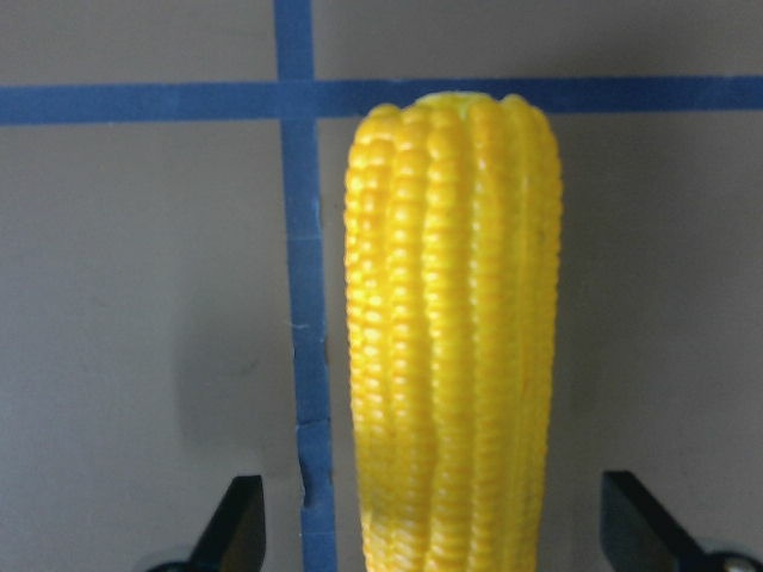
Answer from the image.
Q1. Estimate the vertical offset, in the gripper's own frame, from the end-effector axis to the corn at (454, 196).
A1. Shift 8.1 centimeters up to line up.

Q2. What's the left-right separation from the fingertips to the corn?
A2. About 0.2 centimeters to the right, I think.

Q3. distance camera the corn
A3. It's 11.3 centimeters away.

